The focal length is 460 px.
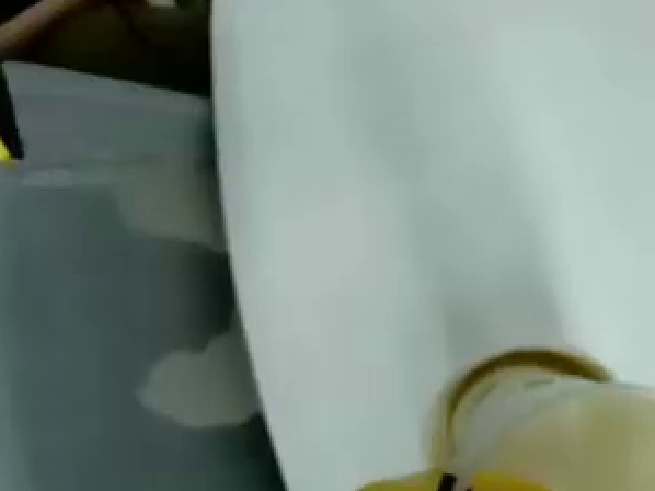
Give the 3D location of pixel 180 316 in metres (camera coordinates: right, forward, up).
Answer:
(-0.103, 0.307, -0.047)

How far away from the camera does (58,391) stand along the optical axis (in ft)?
0.765

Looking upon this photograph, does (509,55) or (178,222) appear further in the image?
(178,222)

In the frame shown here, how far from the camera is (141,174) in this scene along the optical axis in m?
0.293

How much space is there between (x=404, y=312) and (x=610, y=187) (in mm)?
134

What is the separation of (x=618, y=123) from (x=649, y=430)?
202mm

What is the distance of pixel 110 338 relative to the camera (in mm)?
268

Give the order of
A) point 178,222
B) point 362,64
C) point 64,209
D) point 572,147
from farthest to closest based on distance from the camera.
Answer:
point 178,222 → point 362,64 → point 64,209 → point 572,147

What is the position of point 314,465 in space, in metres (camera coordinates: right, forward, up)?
(-0.013, 0.259, -0.131)

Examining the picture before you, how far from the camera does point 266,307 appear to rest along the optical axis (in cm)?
28.2

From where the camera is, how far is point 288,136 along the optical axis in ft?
0.957

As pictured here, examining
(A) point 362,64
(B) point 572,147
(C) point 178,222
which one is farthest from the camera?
(C) point 178,222

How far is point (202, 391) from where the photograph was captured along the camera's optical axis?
0.307m

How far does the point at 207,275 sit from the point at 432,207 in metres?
0.167

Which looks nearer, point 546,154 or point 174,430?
point 546,154

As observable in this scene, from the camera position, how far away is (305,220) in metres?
0.279

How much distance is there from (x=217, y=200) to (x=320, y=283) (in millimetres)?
115

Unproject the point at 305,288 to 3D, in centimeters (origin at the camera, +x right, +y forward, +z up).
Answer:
(-1.3, 27.4, -2.5)

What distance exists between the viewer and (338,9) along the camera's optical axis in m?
0.294

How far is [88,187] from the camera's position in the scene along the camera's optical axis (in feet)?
0.869

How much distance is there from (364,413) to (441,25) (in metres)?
0.241

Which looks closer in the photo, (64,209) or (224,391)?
(64,209)

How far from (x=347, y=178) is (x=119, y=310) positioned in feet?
0.545
